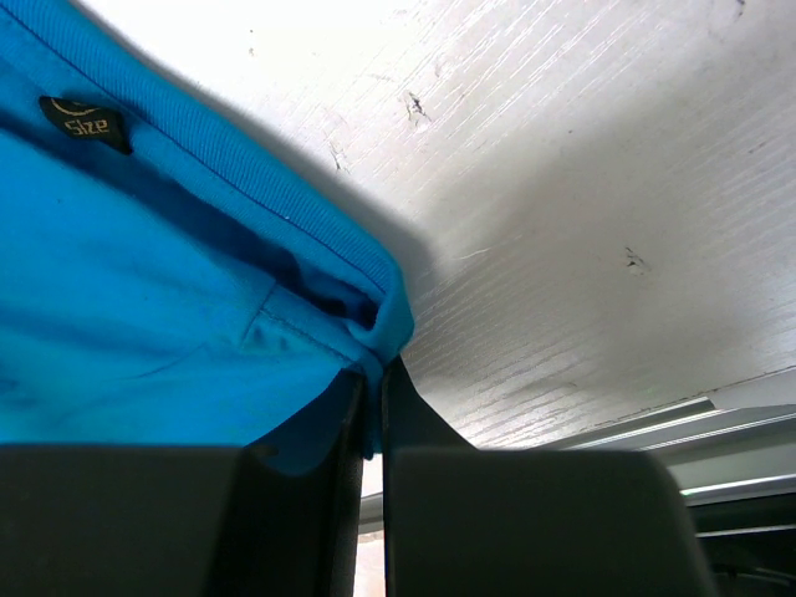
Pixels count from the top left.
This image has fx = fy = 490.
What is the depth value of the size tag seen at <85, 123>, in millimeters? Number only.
106

